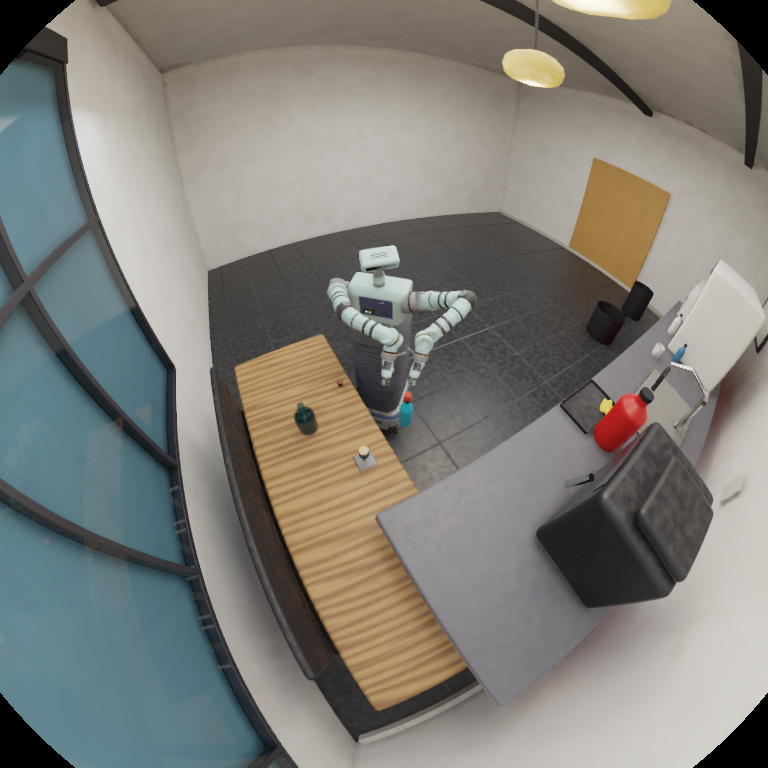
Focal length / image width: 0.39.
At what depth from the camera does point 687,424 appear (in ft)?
3.978

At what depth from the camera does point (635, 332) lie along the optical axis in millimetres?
3318

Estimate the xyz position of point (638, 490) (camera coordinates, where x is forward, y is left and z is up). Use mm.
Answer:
(604, -745, -312)

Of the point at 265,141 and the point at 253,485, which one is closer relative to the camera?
the point at 253,485

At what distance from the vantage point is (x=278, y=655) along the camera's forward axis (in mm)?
1025

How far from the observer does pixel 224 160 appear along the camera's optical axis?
310.7 cm

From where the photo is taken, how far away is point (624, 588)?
0.539 m

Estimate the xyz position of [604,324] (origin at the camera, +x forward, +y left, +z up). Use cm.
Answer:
(290.9, -271.8, 73.3)

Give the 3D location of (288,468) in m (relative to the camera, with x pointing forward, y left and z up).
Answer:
(1.349, 0.462, -0.409)

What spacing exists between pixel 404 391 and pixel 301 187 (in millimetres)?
4071

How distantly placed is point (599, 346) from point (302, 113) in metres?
5.423

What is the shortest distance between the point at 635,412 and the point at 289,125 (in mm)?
5293

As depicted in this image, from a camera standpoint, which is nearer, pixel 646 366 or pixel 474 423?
pixel 646 366

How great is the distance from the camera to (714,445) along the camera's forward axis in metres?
1.373

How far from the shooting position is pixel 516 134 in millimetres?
4594

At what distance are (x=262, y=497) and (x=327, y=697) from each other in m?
1.411

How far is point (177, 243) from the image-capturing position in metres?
2.427

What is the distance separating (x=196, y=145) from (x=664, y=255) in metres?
7.745

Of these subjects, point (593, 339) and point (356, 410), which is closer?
point (356, 410)

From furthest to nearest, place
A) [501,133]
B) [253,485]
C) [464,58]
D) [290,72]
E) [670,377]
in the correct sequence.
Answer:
1. [501,133]
2. [464,58]
3. [290,72]
4. [670,377]
5. [253,485]

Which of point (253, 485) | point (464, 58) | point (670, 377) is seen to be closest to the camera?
point (253, 485)

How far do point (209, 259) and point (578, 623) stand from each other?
5.894m

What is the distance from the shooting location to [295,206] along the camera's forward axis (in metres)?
4.267
